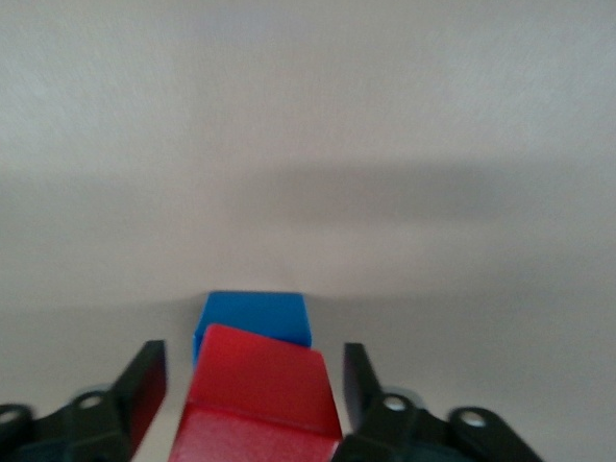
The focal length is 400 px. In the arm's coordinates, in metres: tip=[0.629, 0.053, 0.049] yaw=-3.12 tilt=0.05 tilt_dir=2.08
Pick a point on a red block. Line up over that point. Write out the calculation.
Red block: at (256, 390)
Going straight down, the gripper lands at: (258, 361)
Offset right in the picture ≈ 0.001 m
Offset up in the picture ≈ 0.006 m (as if seen from straight overhead; perspective puts the point's pixel below the landing spot)
Picture right, in the arm's axes = (cos(yaw), sin(yaw)) = (cos(-3.12), sin(-3.12)) = (-1.000, -0.022)
Picture up, in the arm's axes = (-sin(yaw), cos(yaw)) = (0.022, -1.000)
Move = offset right × picture right + offset up × picture up = 0.001 × (-1.000, -0.022) + 0.006 × (0.022, -1.000) = (-0.001, -0.006) m
New position = tip + move = (0.629, 0.053) + (-0.001, -0.006) = (0.628, 0.047) m
Distance to move = √((-0.001)² + (-0.006)²) = 0.006 m
Lined up before moving (within 0.02 m)? 0.006 < 0.02, so yes
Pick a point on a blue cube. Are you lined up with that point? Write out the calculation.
Blue cube: at (254, 320)
Going straight down, the gripper lands at: (258, 361)
Offset right in the picture ≈ -0.002 m
Offset up in the picture ≈ 0.007 m
Picture right, in the arm's axes = (cos(yaw), sin(yaw)) = (cos(-3.12), sin(-3.12)) = (-1.000, -0.022)
Picture up, in the arm's axes = (-sin(yaw), cos(yaw)) = (0.022, -1.000)
Move = offset right × picture right + offset up × picture up = -0.002 × (-1.000, -0.022) + 0.007 × (0.022, -1.000) = (0.002, -0.007) m
New position = tip + move = (0.629, 0.053) + (0.002, -0.007) = (0.631, 0.046) m
Distance to move = √(0.002² + (-0.007)²) = 0.007 m
Lined up (within 0.02 m)? 0.007 < 0.02, so yes
